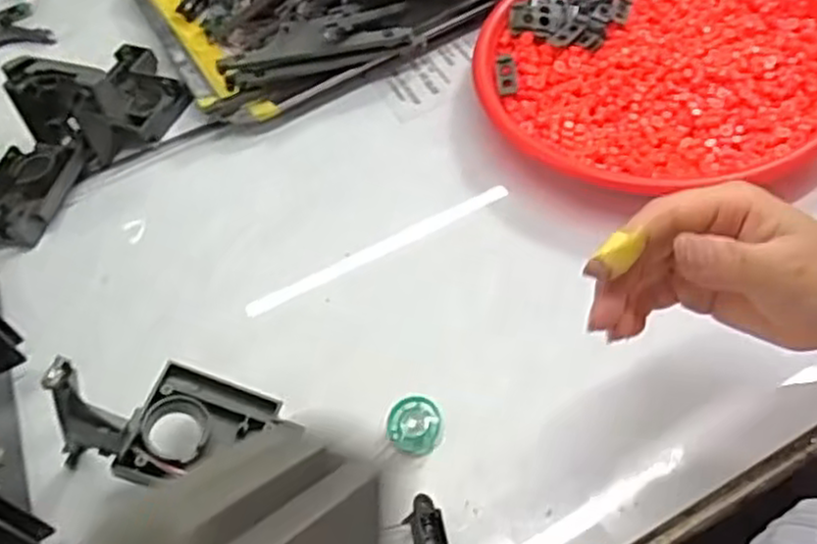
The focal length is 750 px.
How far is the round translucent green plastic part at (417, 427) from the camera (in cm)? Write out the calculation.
Opposite edges: (414, 395), (414, 458)
Physical size ~ 3.4 cm
Size in the image = 458 - 395 = 63 px
Depth = focal length * physical size / size in the image = 750 * 3.4 / 63 = 40.5 cm
